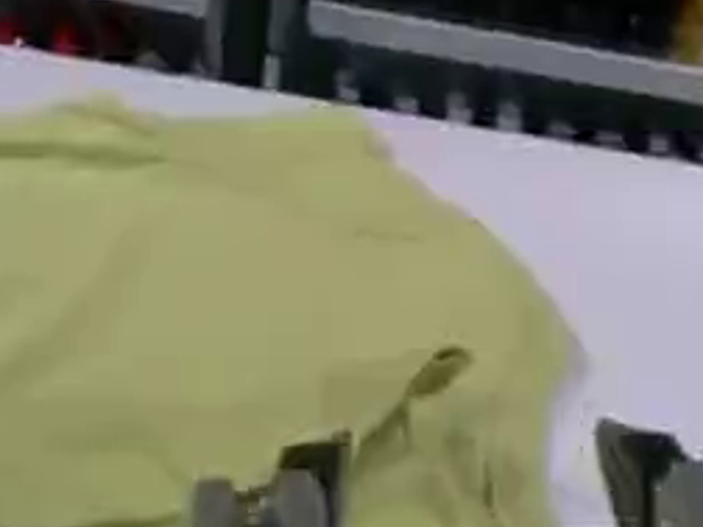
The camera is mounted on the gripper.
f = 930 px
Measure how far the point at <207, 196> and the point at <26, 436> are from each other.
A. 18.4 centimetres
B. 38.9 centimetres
A.
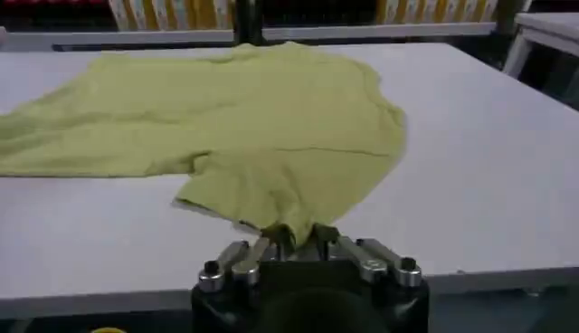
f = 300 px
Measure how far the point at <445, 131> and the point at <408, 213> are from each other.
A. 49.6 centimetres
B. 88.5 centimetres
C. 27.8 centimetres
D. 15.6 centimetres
D.
